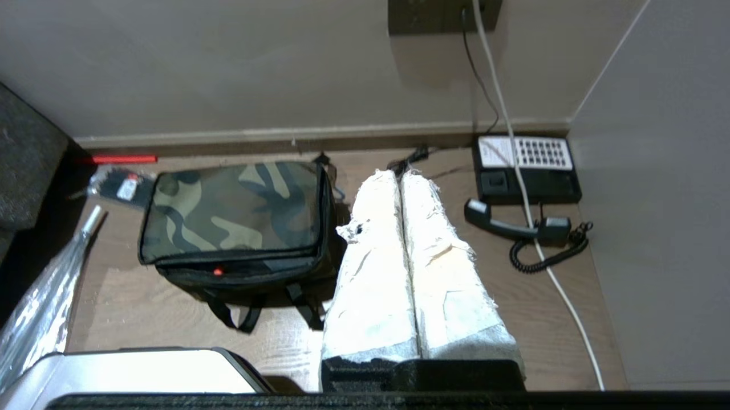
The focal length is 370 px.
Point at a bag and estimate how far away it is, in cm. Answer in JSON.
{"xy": [239, 240], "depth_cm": 63.4}
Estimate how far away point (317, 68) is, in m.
0.701
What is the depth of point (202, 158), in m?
0.932
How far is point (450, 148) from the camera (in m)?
0.899
